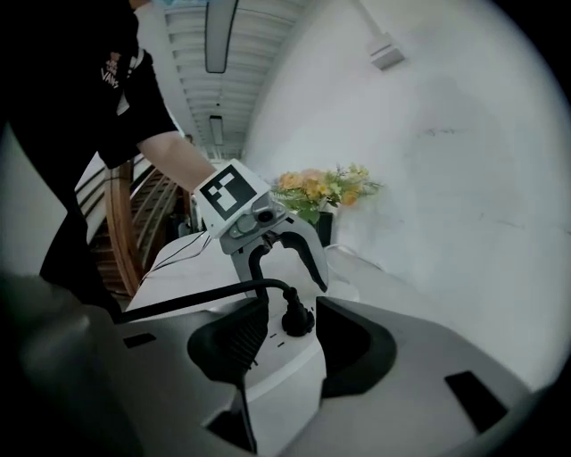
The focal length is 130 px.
For this image, is the camera closer to the spot at pixel 240,125 or not, when compared with the spot at pixel 353,151?
no
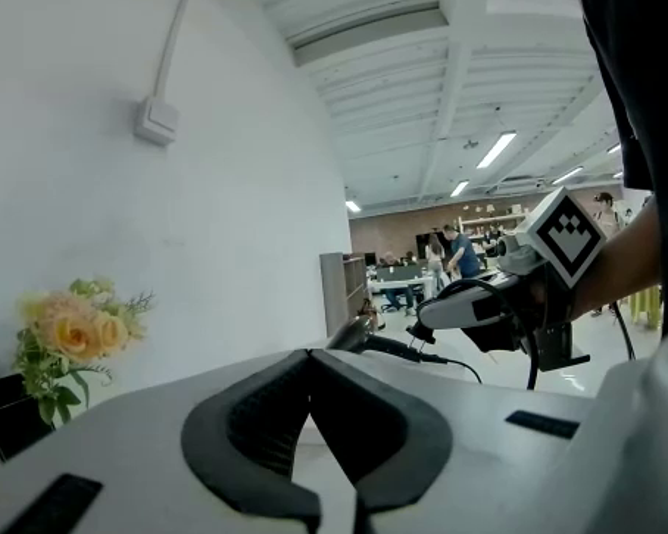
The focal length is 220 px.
For this image, is the camera closer to the spot at pixel 267,333 or not, when compared with the spot at pixel 184,297?
no
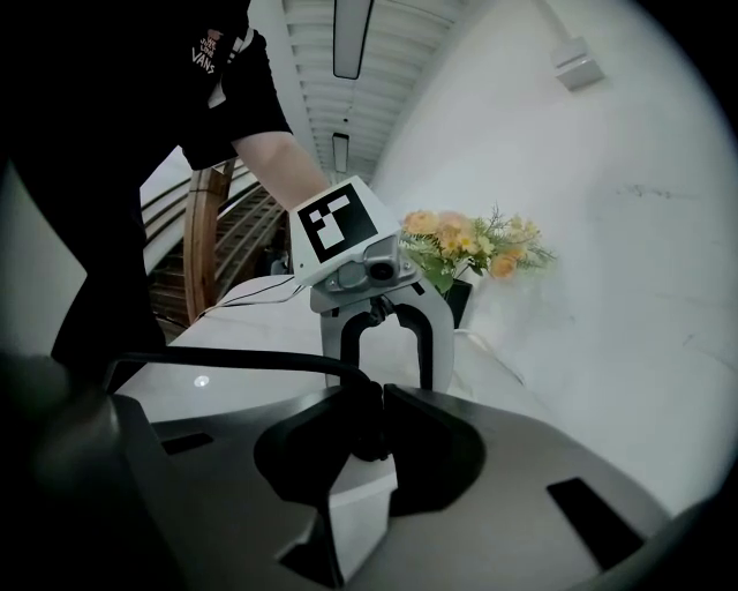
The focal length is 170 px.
For this image, is the camera closer to the spot at pixel 516,261 or not, when compared with the spot at pixel 473,309?
yes
